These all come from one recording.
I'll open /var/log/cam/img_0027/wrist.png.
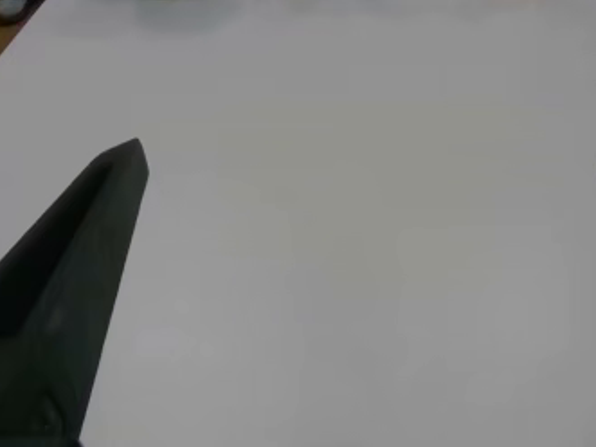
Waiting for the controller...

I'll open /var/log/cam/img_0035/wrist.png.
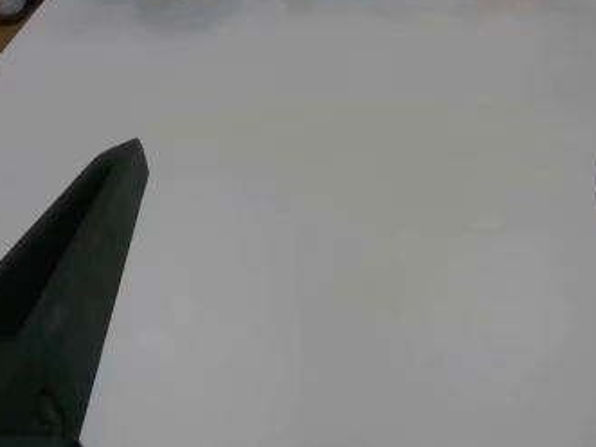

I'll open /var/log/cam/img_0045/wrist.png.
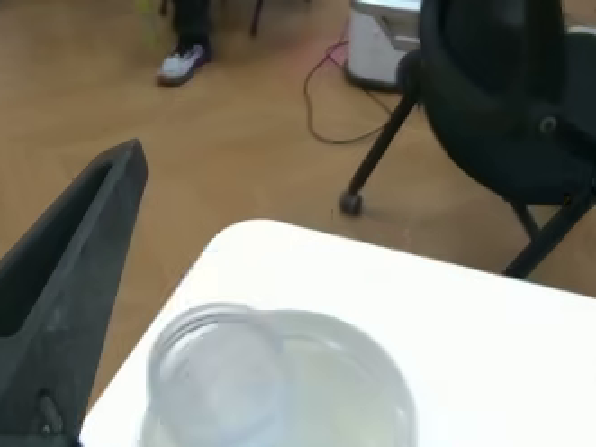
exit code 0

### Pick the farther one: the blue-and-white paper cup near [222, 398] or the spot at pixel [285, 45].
spot at pixel [285, 45]

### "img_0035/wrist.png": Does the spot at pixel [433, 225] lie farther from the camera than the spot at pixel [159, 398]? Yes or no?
Yes.

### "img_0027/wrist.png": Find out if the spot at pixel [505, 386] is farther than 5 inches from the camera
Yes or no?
Yes.

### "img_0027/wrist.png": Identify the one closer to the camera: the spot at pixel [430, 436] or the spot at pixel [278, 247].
spot at pixel [430, 436]

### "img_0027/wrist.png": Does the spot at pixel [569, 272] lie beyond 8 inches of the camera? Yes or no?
Yes.

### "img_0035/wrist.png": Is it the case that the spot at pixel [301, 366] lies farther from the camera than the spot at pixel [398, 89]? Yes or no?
No.

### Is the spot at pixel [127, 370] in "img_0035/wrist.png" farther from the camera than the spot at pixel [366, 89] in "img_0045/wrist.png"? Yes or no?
No.

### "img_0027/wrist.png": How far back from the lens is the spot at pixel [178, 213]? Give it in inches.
12.4

